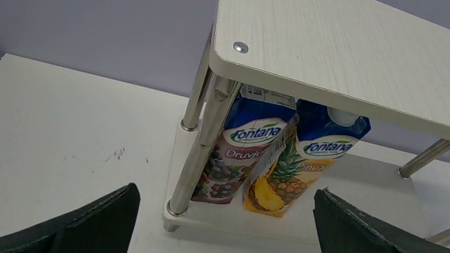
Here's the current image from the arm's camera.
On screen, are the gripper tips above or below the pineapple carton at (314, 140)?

below

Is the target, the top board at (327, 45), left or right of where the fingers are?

right

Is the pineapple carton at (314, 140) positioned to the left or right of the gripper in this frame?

right

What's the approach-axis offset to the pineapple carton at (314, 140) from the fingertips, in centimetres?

14.6

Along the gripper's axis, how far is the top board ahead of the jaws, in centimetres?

17.1

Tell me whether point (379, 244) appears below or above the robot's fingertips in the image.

below

